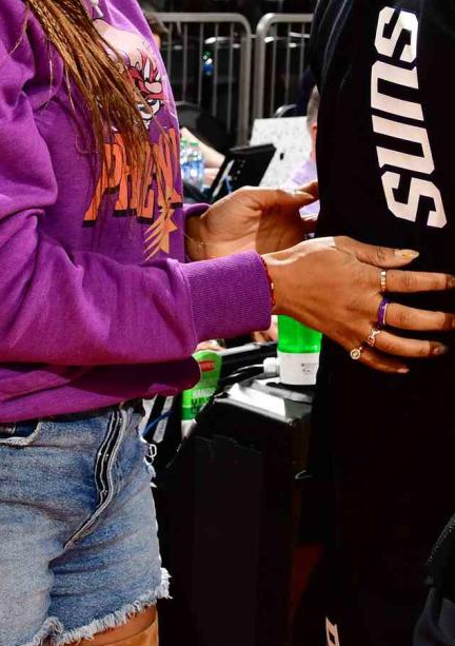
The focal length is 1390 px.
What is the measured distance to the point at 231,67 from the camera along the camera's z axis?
644cm

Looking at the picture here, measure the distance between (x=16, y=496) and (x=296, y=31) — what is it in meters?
5.91

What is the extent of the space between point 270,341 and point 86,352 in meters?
1.08

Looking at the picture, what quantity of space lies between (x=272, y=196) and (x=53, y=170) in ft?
1.34

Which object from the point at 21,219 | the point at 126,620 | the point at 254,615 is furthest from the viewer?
the point at 254,615

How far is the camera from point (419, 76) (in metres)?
1.36

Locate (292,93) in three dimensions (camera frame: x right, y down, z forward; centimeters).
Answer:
(32, -115, 687)

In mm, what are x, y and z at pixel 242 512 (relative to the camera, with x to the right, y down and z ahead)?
(23, 284, 2101)

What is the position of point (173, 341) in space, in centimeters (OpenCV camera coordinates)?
(-6, 2, 144)

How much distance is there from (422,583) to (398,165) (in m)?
0.43

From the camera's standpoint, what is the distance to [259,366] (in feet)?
7.71

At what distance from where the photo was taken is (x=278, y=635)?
81.9 inches

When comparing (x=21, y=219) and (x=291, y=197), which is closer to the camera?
(x=21, y=219)

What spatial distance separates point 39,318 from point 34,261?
0.18ft

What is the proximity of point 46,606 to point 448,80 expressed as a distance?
2.28 feet

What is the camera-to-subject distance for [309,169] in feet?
9.55

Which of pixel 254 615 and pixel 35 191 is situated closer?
pixel 35 191

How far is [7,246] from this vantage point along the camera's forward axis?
1333mm

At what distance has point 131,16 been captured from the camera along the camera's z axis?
166cm

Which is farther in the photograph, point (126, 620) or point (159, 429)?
point (159, 429)

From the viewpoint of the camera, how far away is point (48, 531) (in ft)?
4.82

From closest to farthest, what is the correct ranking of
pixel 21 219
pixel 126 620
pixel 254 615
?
pixel 21 219 → pixel 126 620 → pixel 254 615

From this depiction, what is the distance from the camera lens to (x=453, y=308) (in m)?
1.43
